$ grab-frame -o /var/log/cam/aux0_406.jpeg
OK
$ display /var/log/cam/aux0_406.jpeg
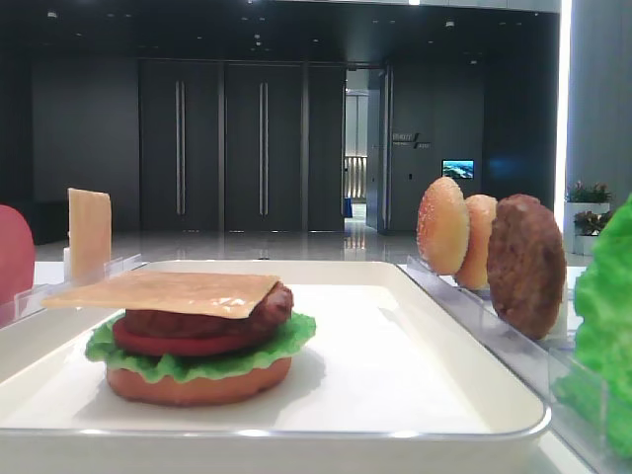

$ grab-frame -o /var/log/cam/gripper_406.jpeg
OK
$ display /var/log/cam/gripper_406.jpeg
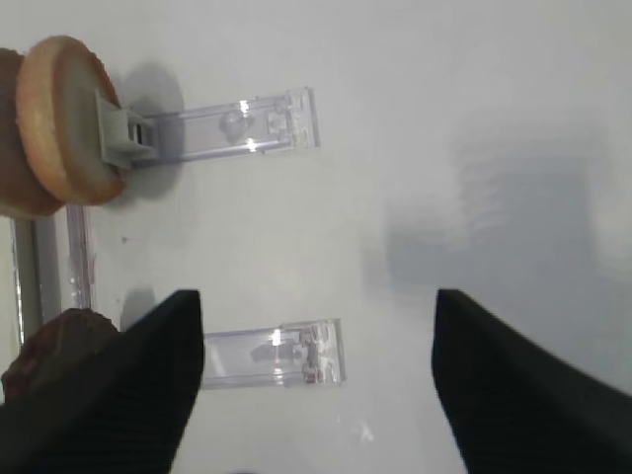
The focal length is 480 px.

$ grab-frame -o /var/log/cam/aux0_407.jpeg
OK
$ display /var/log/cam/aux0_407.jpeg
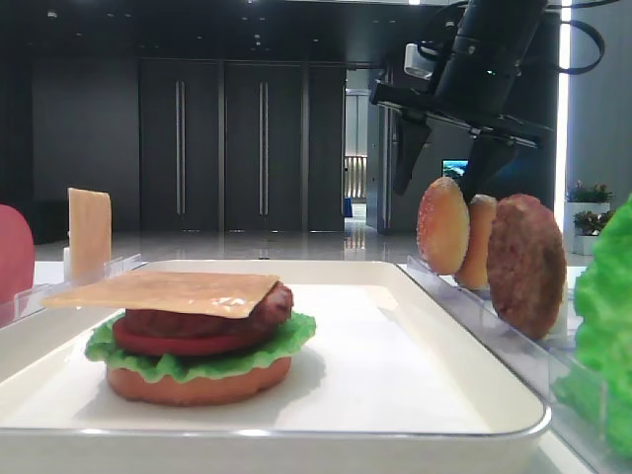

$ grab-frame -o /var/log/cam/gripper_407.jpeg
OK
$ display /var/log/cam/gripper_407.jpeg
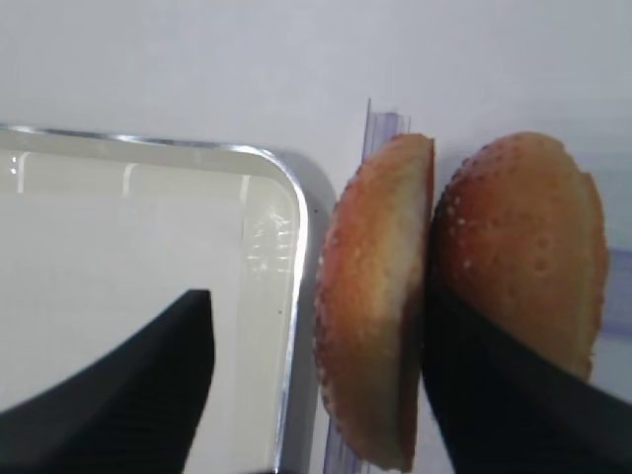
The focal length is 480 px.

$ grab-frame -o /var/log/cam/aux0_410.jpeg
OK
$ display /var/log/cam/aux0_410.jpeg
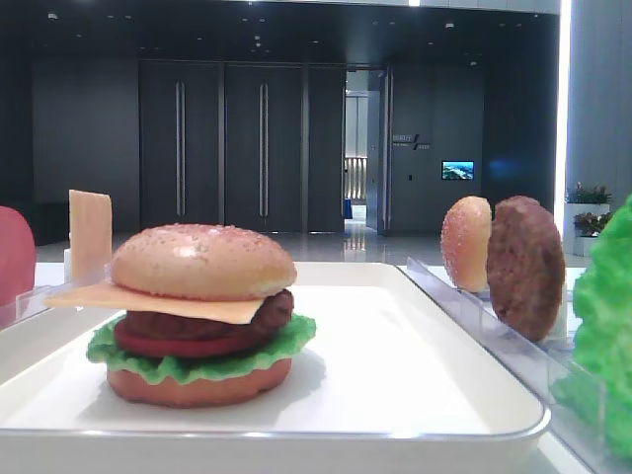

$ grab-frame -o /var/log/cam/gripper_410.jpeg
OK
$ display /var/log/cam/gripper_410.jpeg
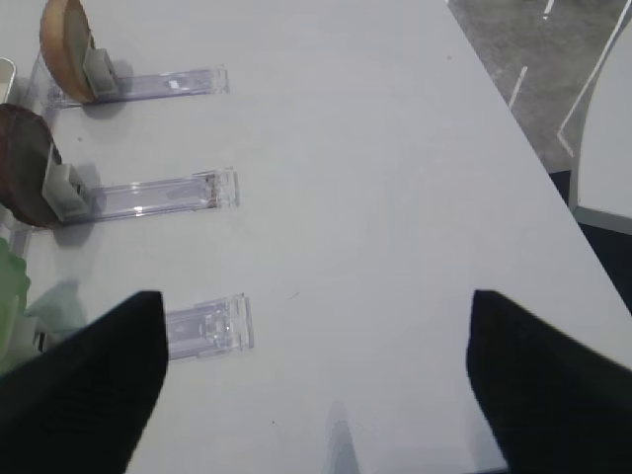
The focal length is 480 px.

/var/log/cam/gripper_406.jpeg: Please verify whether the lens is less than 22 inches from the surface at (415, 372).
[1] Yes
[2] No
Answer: 1
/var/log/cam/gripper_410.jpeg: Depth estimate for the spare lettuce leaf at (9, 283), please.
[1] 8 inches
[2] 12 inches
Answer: 2
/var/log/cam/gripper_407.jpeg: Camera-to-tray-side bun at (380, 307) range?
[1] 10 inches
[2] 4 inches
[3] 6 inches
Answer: 2
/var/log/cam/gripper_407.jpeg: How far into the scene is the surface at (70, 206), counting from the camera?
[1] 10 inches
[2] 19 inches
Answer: 1
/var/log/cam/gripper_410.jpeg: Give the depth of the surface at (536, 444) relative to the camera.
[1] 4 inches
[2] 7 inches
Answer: 1
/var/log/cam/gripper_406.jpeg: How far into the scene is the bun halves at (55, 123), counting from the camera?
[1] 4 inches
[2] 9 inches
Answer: 2
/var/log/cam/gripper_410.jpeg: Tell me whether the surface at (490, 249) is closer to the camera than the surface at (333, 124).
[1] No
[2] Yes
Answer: 2
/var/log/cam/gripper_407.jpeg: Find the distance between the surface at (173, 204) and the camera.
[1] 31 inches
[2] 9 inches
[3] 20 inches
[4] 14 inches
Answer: 2
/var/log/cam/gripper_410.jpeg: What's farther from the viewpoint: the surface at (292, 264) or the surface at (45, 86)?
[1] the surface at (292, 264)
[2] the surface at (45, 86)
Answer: 2
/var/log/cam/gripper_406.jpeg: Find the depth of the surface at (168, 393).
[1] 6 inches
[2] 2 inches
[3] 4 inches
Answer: 3
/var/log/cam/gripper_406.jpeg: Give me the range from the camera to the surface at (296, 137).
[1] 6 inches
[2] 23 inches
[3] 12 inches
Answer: 3
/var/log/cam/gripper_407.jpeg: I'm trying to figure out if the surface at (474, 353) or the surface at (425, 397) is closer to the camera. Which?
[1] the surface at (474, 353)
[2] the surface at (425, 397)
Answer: 1
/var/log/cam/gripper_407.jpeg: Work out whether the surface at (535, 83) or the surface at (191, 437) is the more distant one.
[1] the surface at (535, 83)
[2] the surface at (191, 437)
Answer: 1
